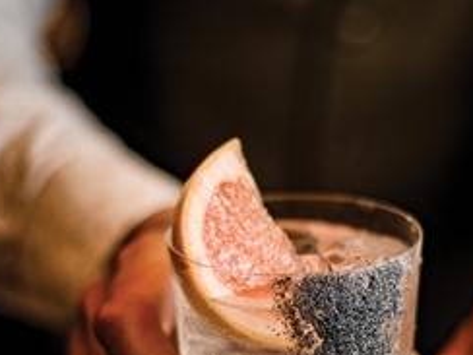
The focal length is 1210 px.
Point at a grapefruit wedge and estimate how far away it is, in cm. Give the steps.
Position in the image: (231, 249)
Endpoints: (210, 154), (252, 342)
Size in the image = sqrt((252 - 210)^2 + (342 - 154)^2) = 193 px
Actual size: about 6.2 cm
Depth = focal length * actual size / size in the image = 1210 * 6.2 / 193 = 38.9 cm
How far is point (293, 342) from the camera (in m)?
0.384
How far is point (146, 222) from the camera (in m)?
0.498
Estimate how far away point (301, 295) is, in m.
0.375
